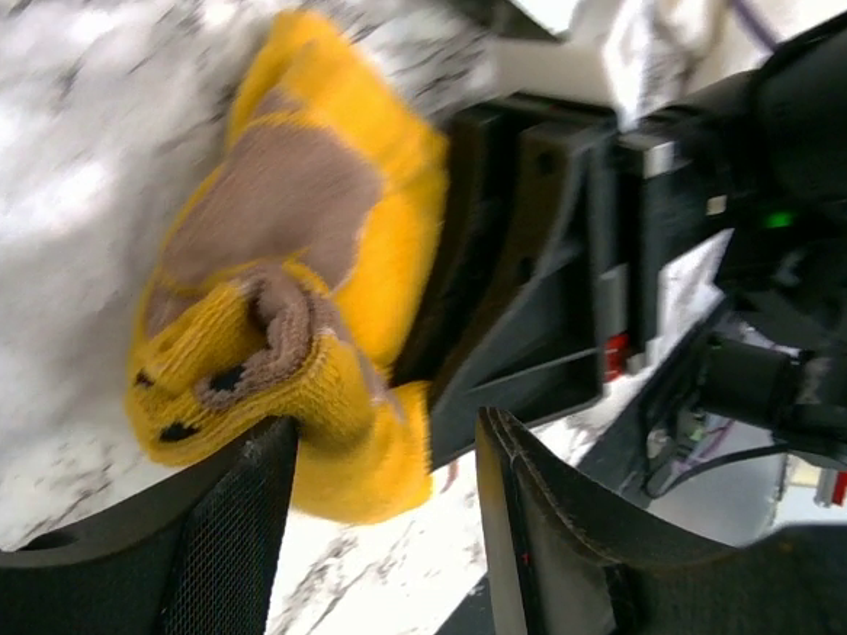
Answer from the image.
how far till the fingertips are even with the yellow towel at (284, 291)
0.7 in
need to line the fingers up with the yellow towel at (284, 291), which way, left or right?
Left
